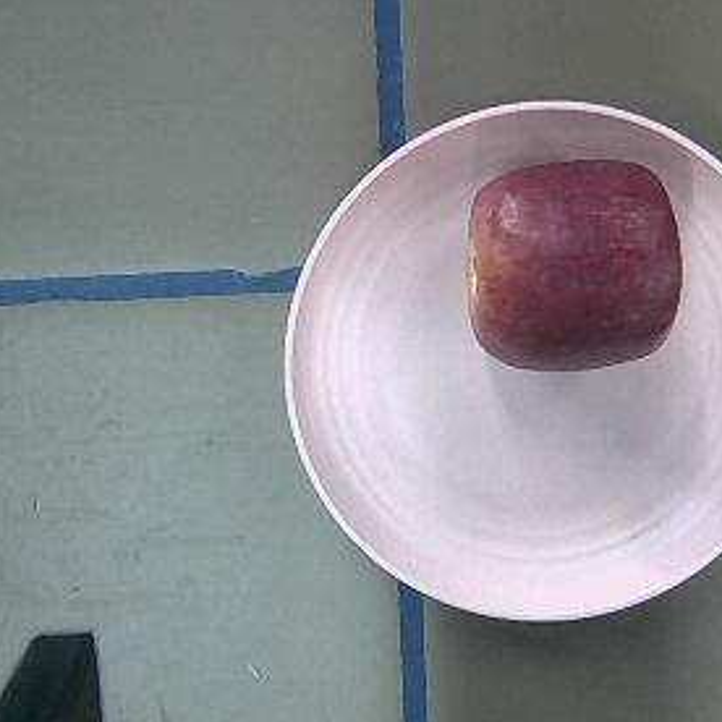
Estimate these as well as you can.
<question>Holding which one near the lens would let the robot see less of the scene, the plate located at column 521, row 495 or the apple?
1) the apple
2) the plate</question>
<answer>2) the plate</answer>
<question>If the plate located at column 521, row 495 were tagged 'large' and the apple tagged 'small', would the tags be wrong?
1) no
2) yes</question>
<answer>1) no</answer>
